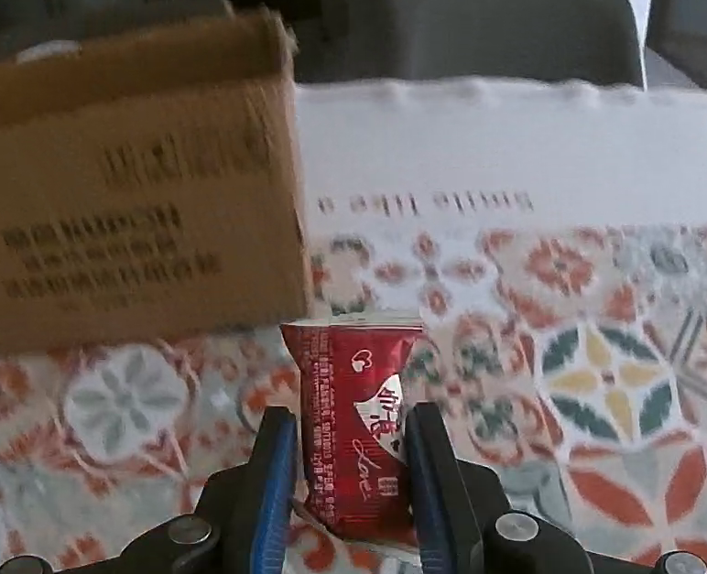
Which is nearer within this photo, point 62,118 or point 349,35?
point 62,118

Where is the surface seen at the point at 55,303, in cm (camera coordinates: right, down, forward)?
(-17.5, 1.0, 29.9)

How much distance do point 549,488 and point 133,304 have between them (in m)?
0.24

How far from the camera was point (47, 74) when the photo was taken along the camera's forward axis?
34.0 centimetres

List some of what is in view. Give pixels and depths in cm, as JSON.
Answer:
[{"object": "red snack packet", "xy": [352, 369], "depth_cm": 12.1}, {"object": "open cardboard box", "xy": [121, 186], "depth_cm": 25.7}]

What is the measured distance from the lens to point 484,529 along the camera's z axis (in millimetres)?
80

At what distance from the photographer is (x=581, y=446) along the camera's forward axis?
0.27 m

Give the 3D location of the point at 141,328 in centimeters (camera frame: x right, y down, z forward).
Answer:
(-12.7, 2.5, 32.3)

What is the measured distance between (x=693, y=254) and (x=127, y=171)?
39.2 cm

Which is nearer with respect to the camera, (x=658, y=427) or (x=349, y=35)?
(x=658, y=427)

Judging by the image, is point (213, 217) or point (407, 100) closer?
point (213, 217)

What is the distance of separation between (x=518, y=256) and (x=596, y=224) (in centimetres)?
8.2

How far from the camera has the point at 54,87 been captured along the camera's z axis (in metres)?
0.35

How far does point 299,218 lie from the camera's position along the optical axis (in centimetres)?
28.9

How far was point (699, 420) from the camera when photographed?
0.27 m

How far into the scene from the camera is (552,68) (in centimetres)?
66.5

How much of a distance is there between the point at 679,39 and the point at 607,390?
3.52 metres

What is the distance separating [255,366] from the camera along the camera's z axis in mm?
317
